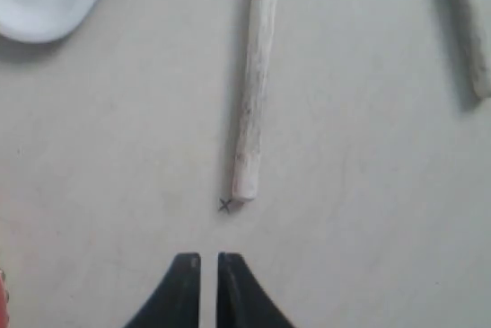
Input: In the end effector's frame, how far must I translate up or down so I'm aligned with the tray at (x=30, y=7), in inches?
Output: Up by 2.7 inches
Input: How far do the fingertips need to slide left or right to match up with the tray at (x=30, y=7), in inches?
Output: Left by 3.6 inches
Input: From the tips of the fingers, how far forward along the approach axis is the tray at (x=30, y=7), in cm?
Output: 14.0 centimetres
